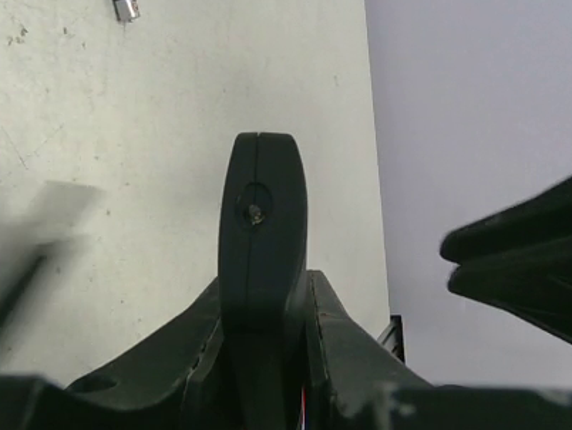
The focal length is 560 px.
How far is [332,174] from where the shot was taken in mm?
583

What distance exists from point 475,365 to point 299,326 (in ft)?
2.527

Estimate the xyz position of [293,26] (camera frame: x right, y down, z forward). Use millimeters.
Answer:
(7, -170, 504)

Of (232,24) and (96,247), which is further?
(232,24)

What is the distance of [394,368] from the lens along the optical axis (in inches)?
3.21

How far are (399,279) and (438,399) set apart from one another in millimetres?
810

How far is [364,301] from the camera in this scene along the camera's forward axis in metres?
0.679

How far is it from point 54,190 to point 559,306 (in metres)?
0.208

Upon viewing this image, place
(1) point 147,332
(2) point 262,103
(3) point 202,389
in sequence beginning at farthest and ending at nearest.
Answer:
1. (2) point 262,103
2. (1) point 147,332
3. (3) point 202,389

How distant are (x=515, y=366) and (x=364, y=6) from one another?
54.7 centimetres

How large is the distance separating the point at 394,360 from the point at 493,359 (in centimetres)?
77.1

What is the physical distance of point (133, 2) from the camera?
0.267m

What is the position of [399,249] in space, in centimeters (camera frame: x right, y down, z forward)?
(16.6, 5.1, 81.9)

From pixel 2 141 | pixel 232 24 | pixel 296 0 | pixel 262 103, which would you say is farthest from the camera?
pixel 296 0

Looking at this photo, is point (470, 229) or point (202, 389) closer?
point (202, 389)

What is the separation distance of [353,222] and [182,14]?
1.231 feet

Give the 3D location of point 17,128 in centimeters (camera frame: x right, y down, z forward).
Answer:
(-10.0, -3.2, 21.0)

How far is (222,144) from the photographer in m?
0.362

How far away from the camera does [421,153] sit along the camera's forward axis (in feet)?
2.621

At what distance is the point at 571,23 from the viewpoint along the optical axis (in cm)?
71.7

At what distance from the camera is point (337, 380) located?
0.250ft

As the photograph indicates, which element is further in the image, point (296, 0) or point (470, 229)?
point (296, 0)

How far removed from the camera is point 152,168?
28.9 centimetres
